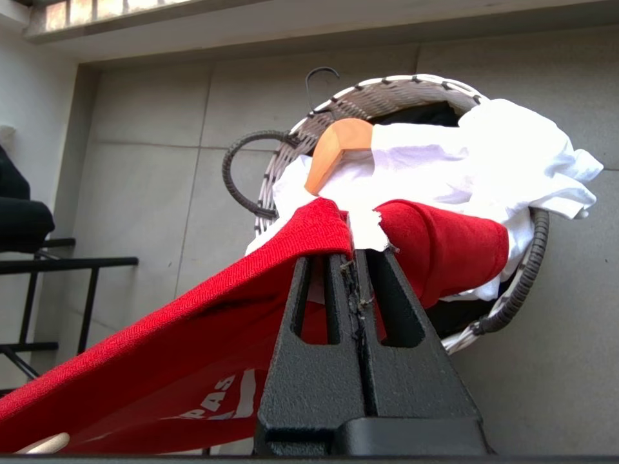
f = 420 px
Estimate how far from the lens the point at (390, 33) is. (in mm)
873 mm.
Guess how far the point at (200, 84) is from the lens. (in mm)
1275 mm.
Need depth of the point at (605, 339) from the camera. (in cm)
67.7 cm.
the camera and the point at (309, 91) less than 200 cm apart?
Yes.
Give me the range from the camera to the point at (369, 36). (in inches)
35.5 in.
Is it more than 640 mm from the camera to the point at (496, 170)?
No.
